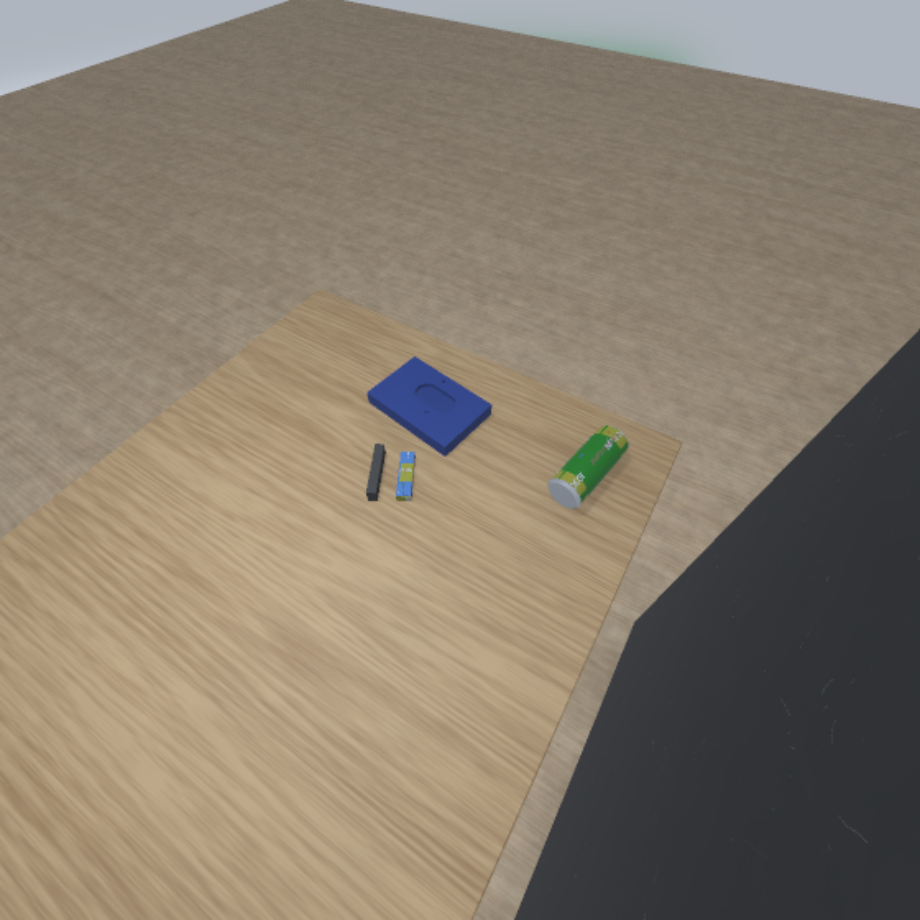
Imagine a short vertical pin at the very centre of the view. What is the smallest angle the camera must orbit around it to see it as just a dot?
roughly 35°
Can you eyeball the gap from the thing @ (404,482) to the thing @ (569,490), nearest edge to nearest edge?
roughly 193 millimetres
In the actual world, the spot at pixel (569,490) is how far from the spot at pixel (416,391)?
roughly 300 millimetres
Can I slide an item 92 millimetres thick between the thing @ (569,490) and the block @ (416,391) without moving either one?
yes
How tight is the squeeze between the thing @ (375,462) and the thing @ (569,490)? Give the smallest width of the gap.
roughly 240 millimetres
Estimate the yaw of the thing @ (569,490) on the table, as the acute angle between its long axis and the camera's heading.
roughly 41°
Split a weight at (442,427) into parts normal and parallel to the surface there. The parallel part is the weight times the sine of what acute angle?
roughly 0°
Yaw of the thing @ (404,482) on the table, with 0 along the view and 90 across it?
roughly 1°
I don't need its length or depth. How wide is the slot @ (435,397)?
roughly 38 millimetres
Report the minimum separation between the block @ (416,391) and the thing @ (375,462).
roughly 53 millimetres
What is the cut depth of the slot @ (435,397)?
roughly 7 millimetres
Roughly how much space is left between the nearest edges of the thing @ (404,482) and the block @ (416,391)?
roughly 29 millimetres
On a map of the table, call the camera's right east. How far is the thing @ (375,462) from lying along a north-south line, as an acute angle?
roughly 3°
